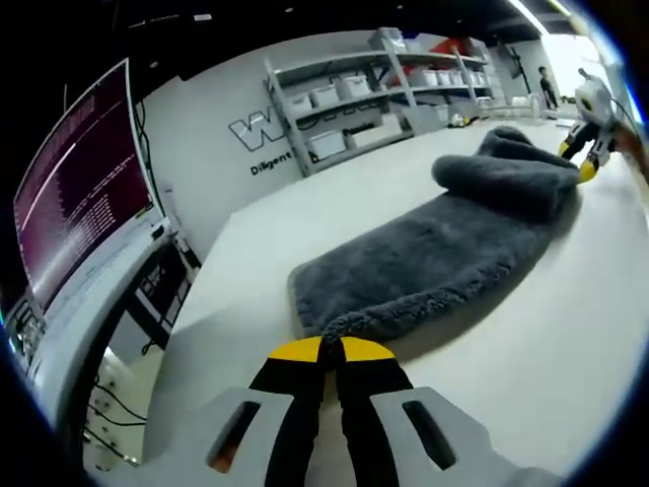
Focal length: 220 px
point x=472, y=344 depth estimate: 0.10 m
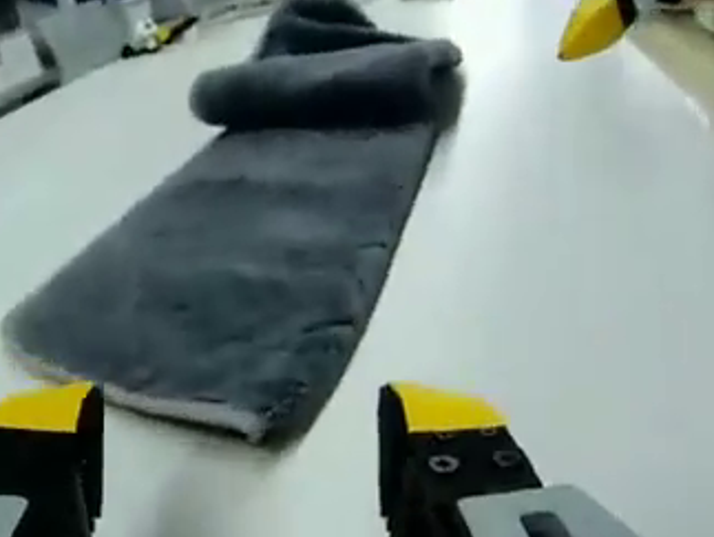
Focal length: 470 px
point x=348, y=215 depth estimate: 0.24 m
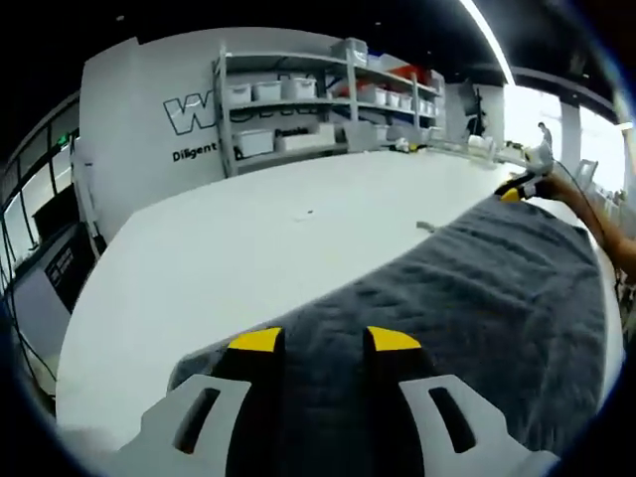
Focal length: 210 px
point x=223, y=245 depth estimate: 0.29 m
